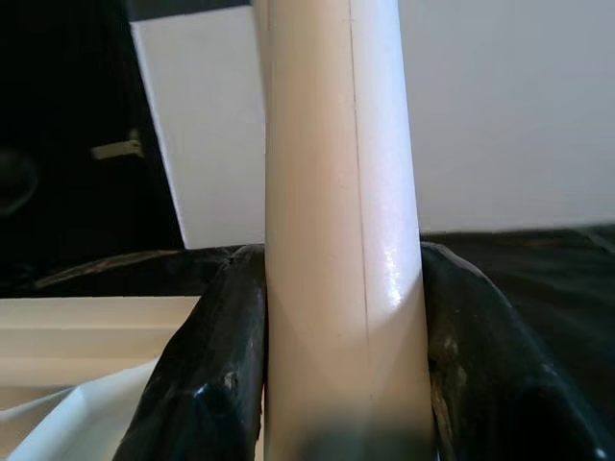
### Tell me the distance from the camera to pixel column 258, row 380.
about 68 mm

### What is the depth value of pixel column 360, row 207?
about 73 mm

### Pixel column 452, row 284 — depth?
about 70 mm

